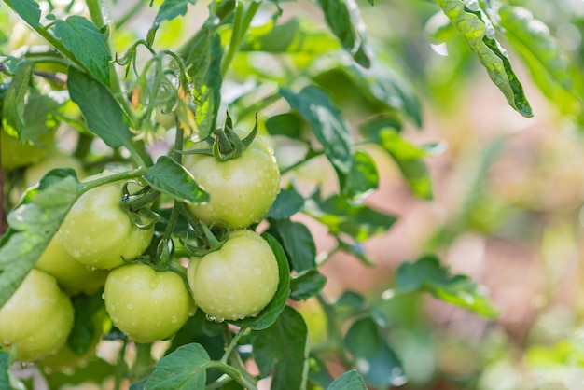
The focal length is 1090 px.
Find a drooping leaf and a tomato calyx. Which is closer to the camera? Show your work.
Drooping leaf: at (540, 55), depth: about 85.6 cm
Tomato calyx: at (227, 142), depth: about 67.5 cm
Compare the depths: 67.5 < 85.6
Closer: tomato calyx
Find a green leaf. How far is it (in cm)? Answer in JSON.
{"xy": [206, 81], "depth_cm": 63.0}
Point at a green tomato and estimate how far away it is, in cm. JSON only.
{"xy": [236, 186], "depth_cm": 67.6}
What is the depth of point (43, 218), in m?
0.622
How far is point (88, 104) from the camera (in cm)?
72.2
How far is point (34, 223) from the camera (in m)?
0.620
